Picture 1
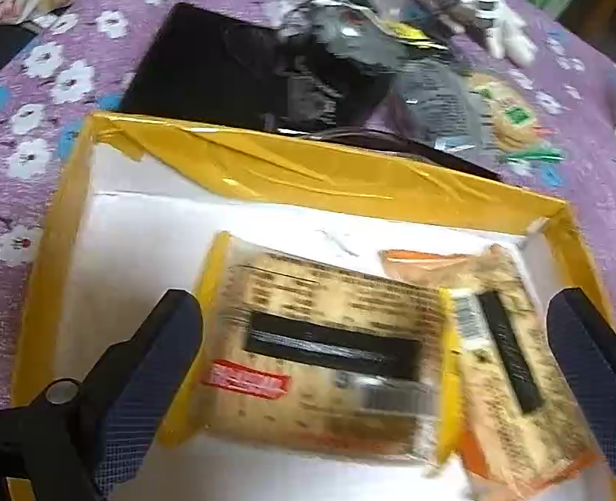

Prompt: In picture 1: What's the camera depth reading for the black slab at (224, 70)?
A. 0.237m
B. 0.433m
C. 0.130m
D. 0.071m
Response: A

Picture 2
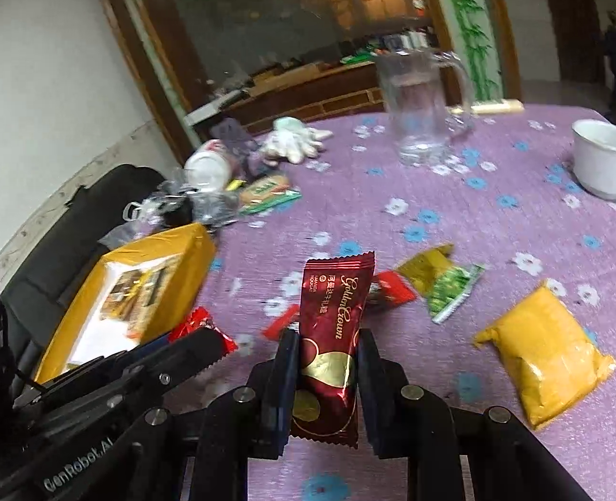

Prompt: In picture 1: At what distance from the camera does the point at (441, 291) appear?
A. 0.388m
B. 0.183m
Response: B

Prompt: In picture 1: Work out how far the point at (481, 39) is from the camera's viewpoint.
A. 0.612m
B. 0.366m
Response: B

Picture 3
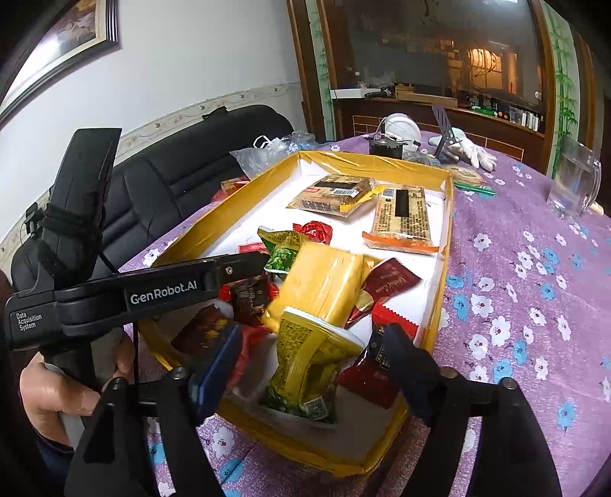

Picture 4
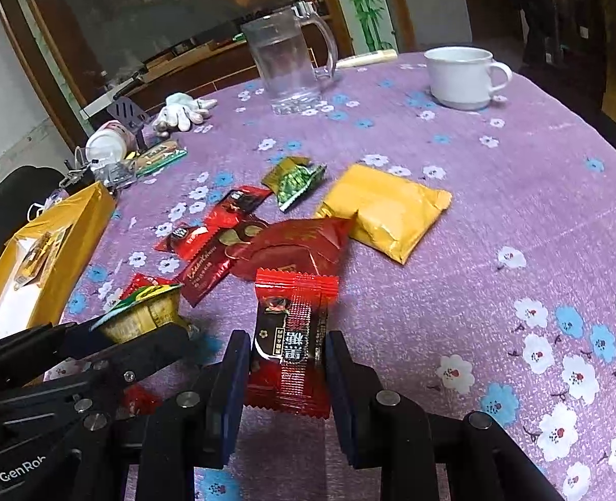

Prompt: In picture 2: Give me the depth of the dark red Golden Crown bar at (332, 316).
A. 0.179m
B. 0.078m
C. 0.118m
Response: C

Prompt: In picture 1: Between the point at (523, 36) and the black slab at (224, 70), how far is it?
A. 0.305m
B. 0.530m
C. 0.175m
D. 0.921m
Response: A

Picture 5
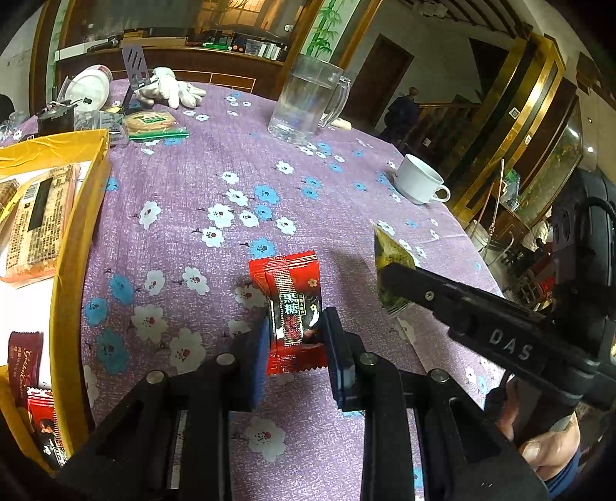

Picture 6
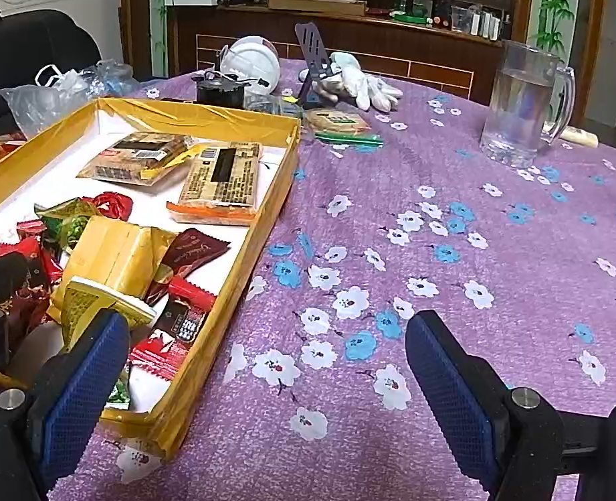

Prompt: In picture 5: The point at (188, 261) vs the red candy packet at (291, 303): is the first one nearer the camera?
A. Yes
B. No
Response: B

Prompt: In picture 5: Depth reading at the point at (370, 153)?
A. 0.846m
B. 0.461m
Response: B

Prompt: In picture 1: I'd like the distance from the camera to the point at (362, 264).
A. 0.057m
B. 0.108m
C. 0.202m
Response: C

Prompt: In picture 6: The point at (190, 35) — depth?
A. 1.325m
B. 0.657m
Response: A

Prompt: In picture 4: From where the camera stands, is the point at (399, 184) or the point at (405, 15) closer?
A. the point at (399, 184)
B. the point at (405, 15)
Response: A

